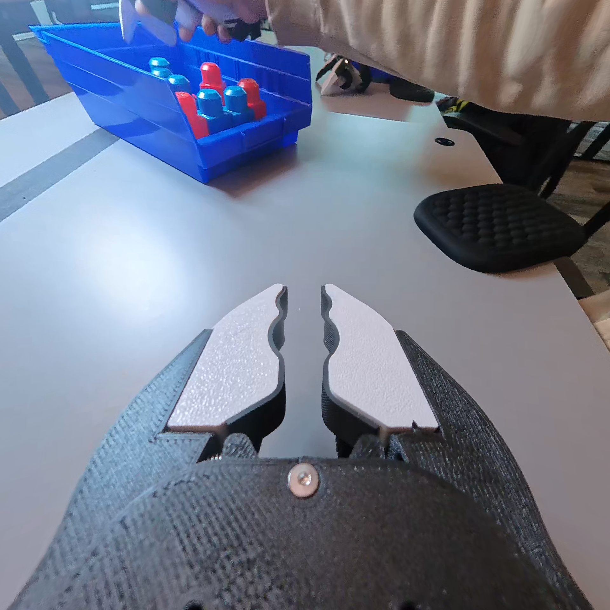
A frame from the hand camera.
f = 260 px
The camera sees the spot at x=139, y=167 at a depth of 33.3 cm.
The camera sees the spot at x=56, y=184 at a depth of 29.6 cm.
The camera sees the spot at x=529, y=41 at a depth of 22.3 cm.
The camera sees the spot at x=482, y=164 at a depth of 41.4 cm.
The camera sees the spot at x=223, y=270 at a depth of 23.5 cm.
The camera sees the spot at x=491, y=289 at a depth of 24.3 cm.
